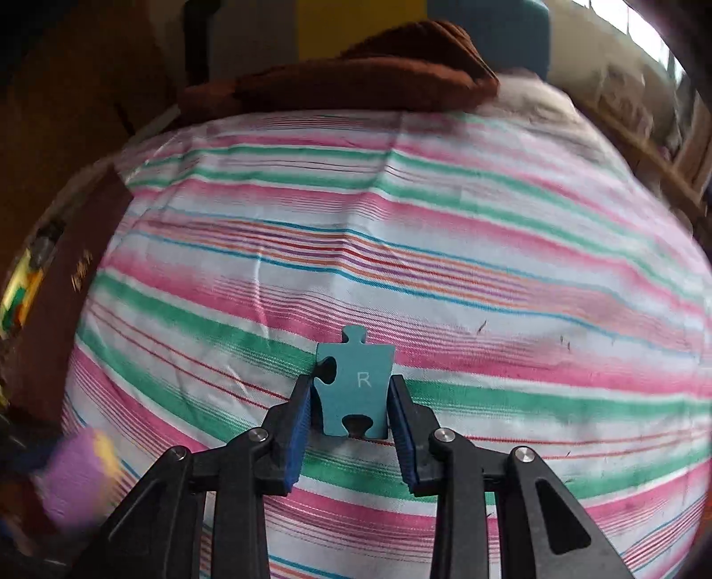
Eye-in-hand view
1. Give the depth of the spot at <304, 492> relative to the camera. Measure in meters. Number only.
0.097
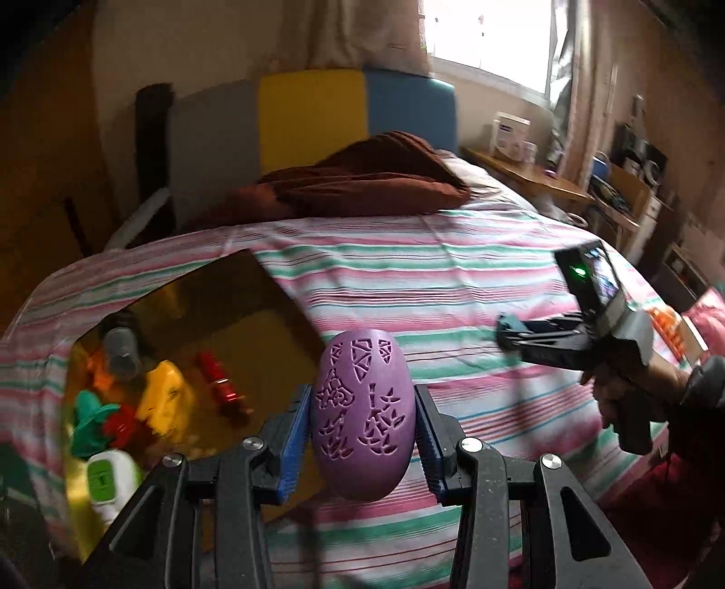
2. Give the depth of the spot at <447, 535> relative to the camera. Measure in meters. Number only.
0.151
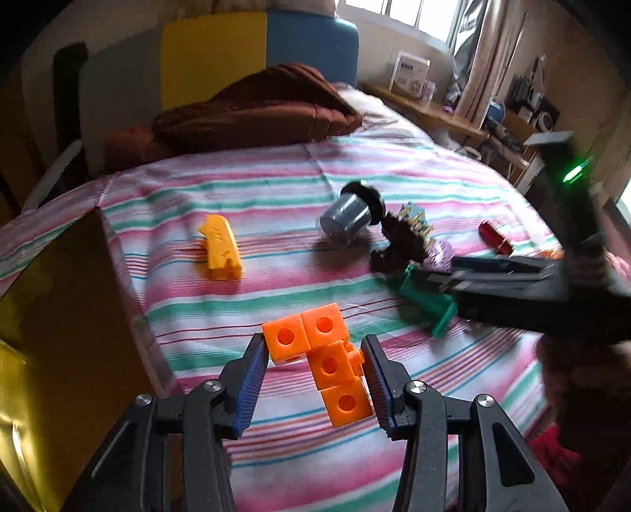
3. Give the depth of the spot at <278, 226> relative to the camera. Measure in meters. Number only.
0.262
